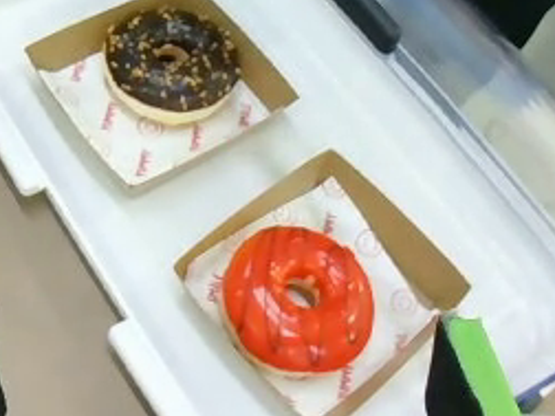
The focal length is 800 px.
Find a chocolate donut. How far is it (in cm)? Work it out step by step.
Pixel: (168, 60)
Edge pixels: (106, 64), (236, 64)
Size in pixels = 236 - 106 = 130 px
Real size ~ 8.9 cm
Distance = focal length * real size / size in pixels = 800 * 8.9 / 130 = 54.8 cm
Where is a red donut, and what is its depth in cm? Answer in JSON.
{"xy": [296, 291], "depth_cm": 45.5}
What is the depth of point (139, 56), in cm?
53.8
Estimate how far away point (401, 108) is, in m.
0.581
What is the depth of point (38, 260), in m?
0.474
